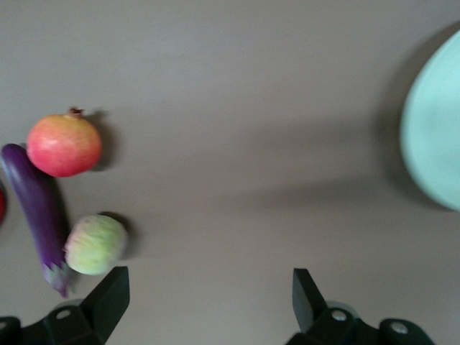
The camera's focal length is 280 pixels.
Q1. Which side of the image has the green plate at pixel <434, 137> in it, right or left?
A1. right

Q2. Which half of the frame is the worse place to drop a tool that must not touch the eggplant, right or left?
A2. left

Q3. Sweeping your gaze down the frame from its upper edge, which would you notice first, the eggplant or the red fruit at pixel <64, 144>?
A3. the red fruit

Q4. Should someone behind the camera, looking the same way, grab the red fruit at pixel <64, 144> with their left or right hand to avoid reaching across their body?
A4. left

